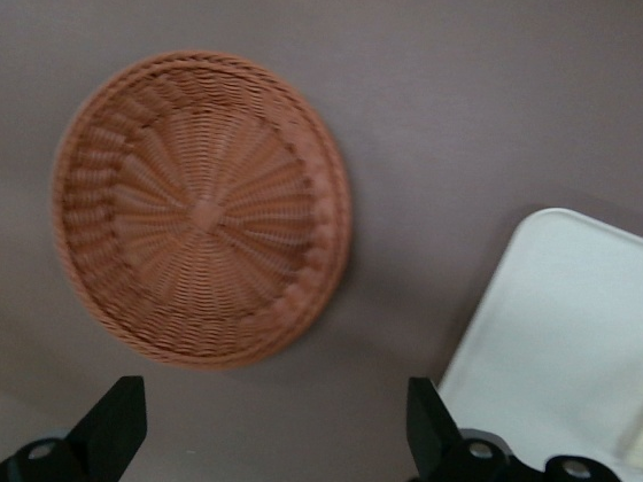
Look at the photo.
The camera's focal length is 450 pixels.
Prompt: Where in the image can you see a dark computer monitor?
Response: I don't see any dark computer monitor in this image.

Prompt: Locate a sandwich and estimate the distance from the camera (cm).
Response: I don't see any sandwich in this image.

Prompt: Can you see the basket? Return a boolean.
Response: true

Prompt: How much distance separates the camera from the tray at pixel (567, 326)? Tell me briefly.
Response: It's about 40.9 cm away.

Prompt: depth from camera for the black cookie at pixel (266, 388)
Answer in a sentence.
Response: I can't answer that: there isn't a black cookie in the photo.

